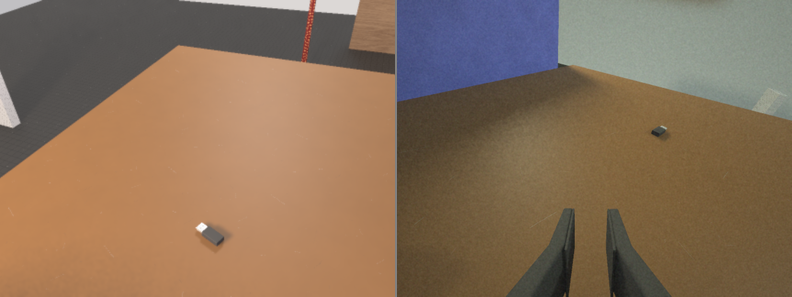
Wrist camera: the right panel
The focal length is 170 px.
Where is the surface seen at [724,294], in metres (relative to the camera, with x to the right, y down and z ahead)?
(0.101, 0.113, 0.132)

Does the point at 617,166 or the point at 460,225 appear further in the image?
the point at 617,166

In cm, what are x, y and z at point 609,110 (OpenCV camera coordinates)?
(3.4, -9.0, 39.5)

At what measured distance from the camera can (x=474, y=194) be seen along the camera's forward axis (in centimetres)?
16.9

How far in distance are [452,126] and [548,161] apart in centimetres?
16.5

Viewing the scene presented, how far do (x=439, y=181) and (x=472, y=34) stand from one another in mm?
439

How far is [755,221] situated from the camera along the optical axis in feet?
0.64

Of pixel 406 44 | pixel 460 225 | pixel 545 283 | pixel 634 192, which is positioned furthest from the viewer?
pixel 406 44

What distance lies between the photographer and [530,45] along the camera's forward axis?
24.11 inches

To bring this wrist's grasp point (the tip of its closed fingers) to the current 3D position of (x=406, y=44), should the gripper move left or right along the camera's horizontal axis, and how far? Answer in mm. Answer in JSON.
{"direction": "left", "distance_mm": 368}

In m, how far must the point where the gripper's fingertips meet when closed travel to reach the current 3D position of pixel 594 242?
0.07

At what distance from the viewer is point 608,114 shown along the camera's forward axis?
37.5 cm

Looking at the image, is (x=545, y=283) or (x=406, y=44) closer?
(x=545, y=283)

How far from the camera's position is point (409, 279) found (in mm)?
112

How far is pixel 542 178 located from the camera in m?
0.20

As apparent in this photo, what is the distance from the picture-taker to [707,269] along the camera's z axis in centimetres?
14.4

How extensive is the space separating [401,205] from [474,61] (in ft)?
1.46

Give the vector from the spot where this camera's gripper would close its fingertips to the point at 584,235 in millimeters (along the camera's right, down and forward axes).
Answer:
(-7, 36, 63)

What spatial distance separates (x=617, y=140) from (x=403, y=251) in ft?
0.85

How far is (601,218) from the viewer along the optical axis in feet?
0.55

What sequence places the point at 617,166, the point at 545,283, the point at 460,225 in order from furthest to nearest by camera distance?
1. the point at 617,166
2. the point at 460,225
3. the point at 545,283

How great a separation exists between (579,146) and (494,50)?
45.8 centimetres

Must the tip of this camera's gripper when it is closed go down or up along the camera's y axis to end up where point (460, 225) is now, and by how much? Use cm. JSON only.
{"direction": "down", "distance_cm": 2.3}

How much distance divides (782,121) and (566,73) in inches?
28.11

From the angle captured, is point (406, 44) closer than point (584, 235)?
No

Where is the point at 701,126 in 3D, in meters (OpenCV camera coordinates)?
(0.252, -0.053, 0.399)

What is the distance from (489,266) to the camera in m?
0.12
